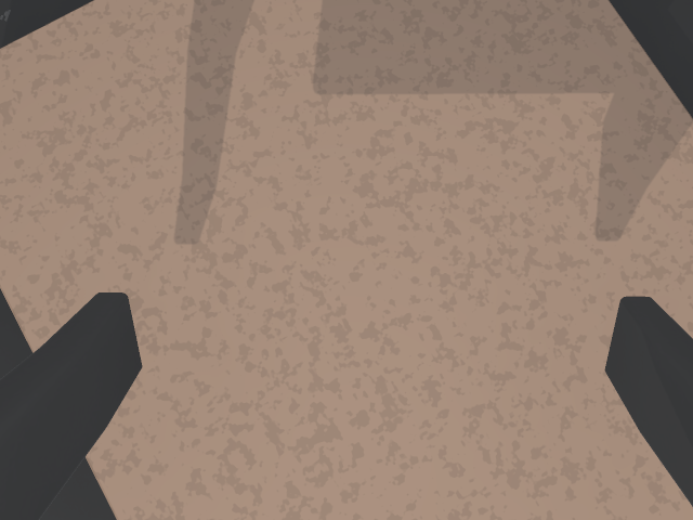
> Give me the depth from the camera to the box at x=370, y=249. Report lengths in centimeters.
14.3 centimeters
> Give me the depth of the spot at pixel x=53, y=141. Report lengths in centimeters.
15.0 centimeters
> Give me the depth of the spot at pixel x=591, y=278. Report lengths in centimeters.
14.0 centimeters
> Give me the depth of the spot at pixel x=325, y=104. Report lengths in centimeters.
14.9 centimeters
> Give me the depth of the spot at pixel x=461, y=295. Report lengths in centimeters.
14.1 centimeters
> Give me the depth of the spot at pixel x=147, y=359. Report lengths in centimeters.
14.1 centimeters
